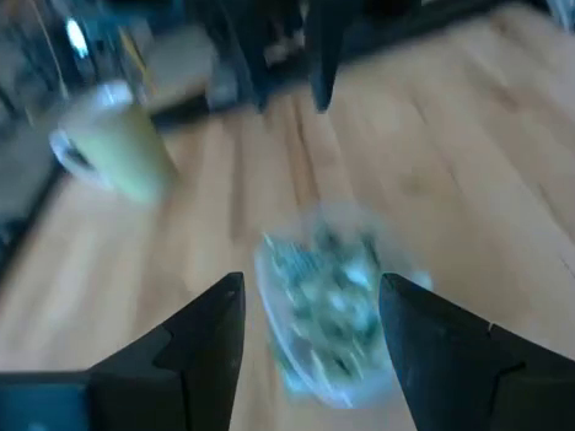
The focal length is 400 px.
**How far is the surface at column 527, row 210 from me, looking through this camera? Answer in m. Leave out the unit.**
0.304

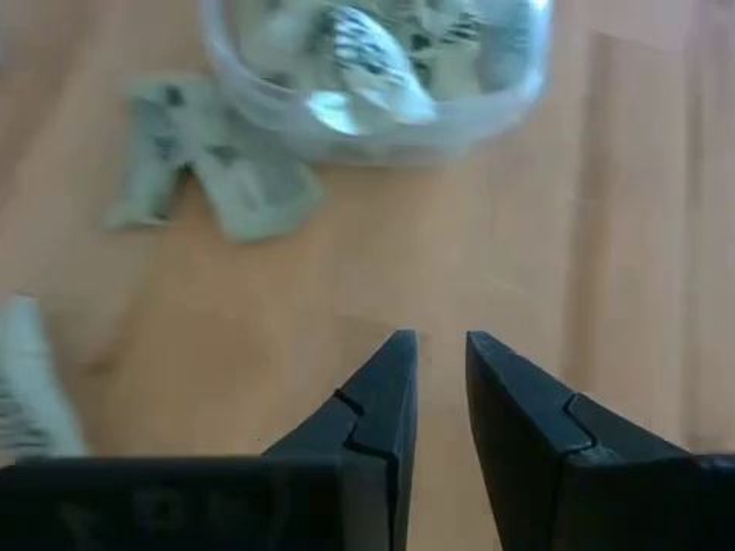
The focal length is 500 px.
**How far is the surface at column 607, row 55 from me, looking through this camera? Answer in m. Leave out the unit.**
0.192

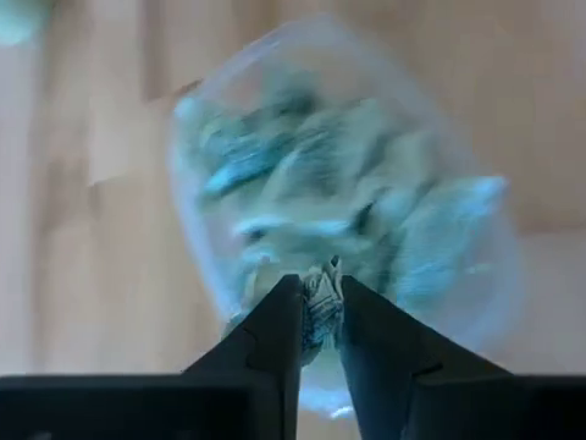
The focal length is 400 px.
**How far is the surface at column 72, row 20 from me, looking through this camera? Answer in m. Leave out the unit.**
0.309

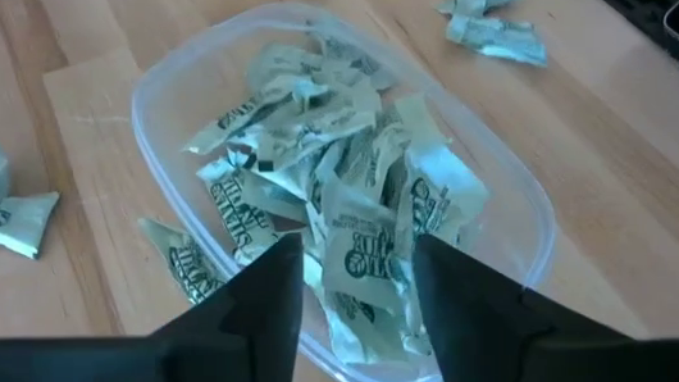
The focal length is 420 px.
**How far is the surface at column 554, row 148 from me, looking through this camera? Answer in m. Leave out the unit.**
0.206

